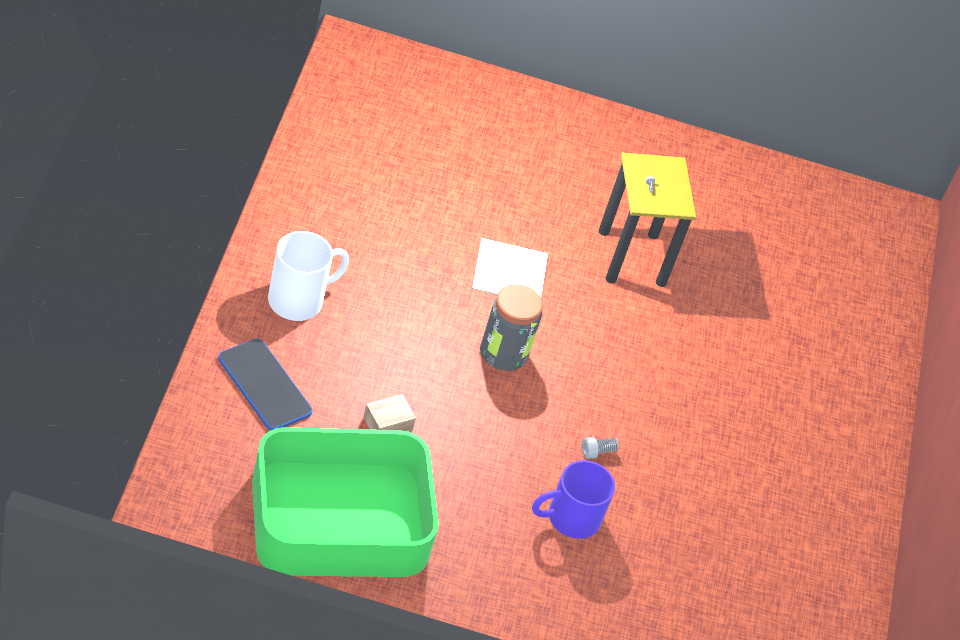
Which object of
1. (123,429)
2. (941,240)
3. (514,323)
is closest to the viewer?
(514,323)

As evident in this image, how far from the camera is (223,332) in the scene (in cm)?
325.0

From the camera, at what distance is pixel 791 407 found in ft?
11.048

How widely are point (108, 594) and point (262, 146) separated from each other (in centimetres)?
248.2

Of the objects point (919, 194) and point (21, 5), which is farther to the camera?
point (21, 5)

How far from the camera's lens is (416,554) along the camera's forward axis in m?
3.004

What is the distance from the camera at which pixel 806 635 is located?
3.107 meters

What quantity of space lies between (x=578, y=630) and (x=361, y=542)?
12.69 inches

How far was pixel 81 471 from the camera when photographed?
13.578 ft

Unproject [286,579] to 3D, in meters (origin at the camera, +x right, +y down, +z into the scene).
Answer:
(-0.196, 0.263, 2.290)

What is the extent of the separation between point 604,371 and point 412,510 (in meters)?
0.407

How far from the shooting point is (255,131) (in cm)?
477.6

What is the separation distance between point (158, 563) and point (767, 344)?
139.3 centimetres

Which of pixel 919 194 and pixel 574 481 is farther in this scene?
pixel 919 194

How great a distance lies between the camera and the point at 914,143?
3643 mm

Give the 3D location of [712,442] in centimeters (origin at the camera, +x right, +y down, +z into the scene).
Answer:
(34.0, 17.9, 329.5)

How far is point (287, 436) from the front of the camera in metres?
3.073
